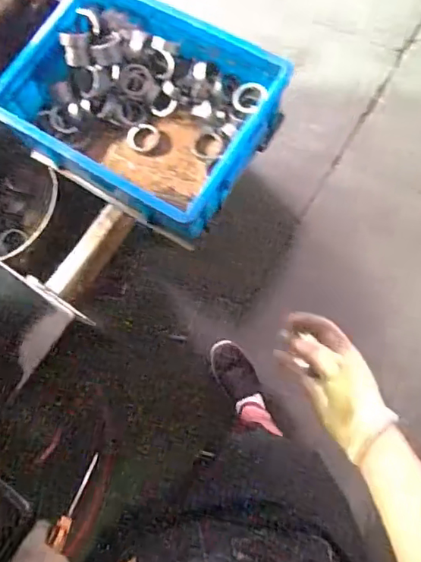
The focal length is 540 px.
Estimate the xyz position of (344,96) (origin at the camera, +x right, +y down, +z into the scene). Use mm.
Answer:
(391, -548, 1554)

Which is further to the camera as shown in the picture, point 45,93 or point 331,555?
point 45,93

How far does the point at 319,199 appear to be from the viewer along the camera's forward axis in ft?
5.214

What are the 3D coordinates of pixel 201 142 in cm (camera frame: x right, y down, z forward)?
(-1.4, -20.7, 77.5)

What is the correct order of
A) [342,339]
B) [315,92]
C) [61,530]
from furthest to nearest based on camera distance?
[315,92] → [61,530] → [342,339]

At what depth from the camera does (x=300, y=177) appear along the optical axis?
5.240 ft

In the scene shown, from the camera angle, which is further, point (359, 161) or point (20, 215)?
point (359, 161)

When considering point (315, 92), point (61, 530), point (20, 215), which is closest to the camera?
point (61, 530)

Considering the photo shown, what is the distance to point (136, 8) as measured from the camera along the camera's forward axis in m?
0.732

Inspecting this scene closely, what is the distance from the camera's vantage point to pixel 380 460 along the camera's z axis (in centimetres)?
51.7

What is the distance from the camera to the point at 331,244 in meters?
1.596

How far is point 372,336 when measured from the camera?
1.582 metres

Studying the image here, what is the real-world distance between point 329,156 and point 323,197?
0.408 ft

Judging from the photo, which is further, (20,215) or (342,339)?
(20,215)

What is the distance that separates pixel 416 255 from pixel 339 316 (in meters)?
0.275

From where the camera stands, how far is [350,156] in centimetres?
156.8

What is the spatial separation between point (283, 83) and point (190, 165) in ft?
0.584

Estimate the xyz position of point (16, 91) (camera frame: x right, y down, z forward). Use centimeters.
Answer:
(-27.3, -26.8, 71.8)

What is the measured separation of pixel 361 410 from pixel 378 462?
0.046 meters

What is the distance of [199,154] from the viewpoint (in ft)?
2.554

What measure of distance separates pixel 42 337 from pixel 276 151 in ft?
4.245

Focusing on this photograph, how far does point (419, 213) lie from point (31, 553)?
4.153 feet

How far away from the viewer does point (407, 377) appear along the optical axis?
1543mm
